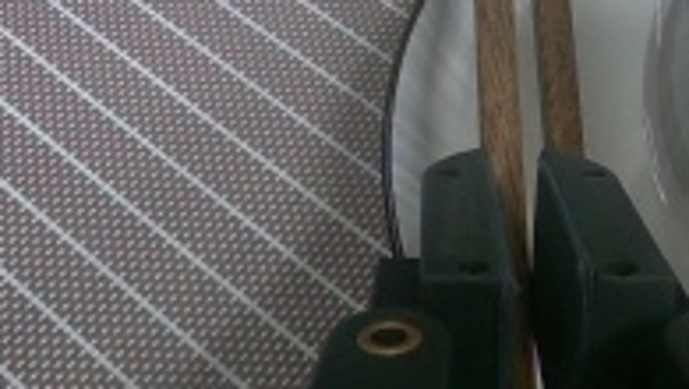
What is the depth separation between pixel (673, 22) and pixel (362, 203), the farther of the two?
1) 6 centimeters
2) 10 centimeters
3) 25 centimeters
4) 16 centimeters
1
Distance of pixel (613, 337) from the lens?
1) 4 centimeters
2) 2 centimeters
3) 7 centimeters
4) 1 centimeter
3
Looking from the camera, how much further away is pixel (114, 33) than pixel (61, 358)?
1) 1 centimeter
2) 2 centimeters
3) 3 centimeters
3
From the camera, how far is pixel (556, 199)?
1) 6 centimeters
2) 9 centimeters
2
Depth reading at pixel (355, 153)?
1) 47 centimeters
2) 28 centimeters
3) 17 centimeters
3
